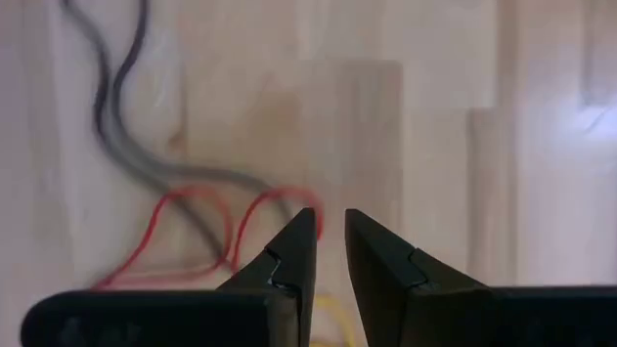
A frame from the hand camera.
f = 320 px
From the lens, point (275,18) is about 5 inches away.
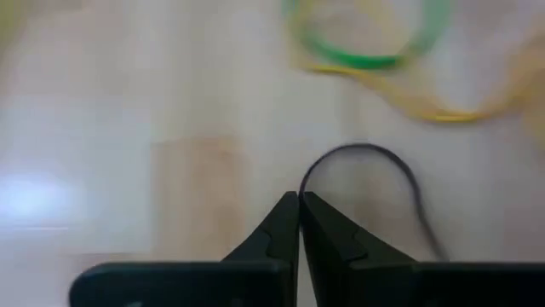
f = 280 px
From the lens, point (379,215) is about 4 inches away.
